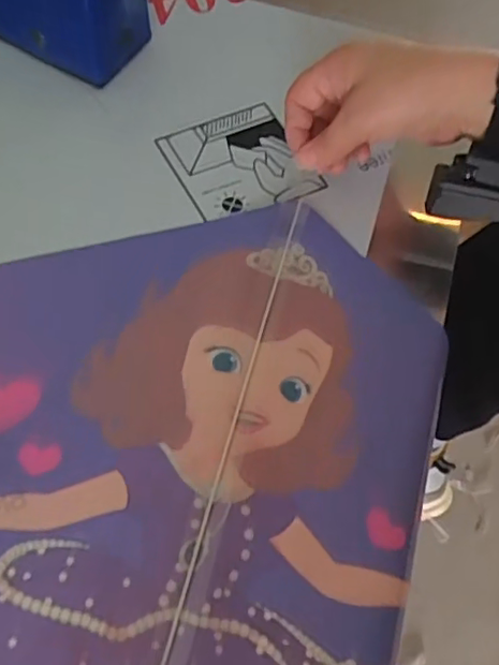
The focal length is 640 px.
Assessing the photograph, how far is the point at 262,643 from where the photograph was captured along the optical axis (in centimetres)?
32.0

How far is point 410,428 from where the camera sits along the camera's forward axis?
0.38 meters

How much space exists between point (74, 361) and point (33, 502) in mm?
83

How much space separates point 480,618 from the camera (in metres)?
0.77

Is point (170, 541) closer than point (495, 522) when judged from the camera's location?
Yes

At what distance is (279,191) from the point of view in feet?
1.46

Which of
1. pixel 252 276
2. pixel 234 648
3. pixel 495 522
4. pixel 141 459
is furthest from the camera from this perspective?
pixel 495 522

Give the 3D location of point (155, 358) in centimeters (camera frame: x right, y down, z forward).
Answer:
(-5.7, 1.6, 38.1)

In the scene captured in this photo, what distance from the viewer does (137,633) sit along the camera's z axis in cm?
31.4

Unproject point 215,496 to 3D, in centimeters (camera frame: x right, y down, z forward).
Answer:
(-1.9, 8.8, 34.7)

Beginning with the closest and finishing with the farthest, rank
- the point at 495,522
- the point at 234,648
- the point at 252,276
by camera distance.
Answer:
the point at 234,648, the point at 252,276, the point at 495,522

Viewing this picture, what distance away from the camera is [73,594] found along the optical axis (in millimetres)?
322

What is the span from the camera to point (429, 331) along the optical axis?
0.40m

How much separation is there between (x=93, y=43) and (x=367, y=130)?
0.20 meters

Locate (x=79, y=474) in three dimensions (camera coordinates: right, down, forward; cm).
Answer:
(-9.3, 7.8, 34.6)

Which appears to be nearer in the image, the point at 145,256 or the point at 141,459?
the point at 141,459

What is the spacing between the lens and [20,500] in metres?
0.34

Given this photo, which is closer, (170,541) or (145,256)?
(170,541)

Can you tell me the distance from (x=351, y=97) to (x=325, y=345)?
0.496ft

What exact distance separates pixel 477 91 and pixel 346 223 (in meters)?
0.13

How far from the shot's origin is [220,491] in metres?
0.35

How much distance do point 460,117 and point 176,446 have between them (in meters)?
0.24

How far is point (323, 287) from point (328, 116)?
116 mm
